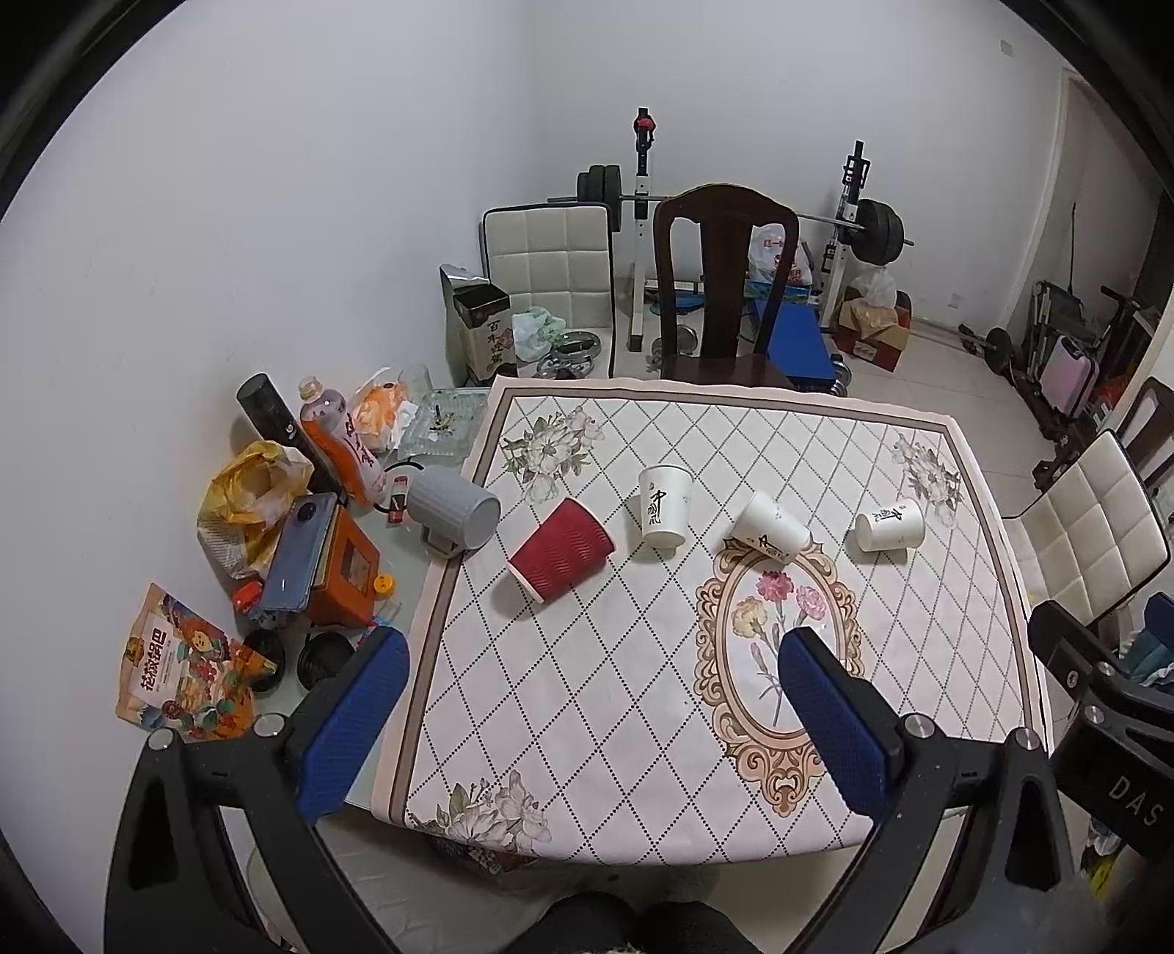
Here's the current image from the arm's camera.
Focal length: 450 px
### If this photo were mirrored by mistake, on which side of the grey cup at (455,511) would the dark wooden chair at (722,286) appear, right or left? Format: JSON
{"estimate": "left"}

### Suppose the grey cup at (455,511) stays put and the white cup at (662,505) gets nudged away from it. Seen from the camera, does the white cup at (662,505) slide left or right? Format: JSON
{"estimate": "right"}

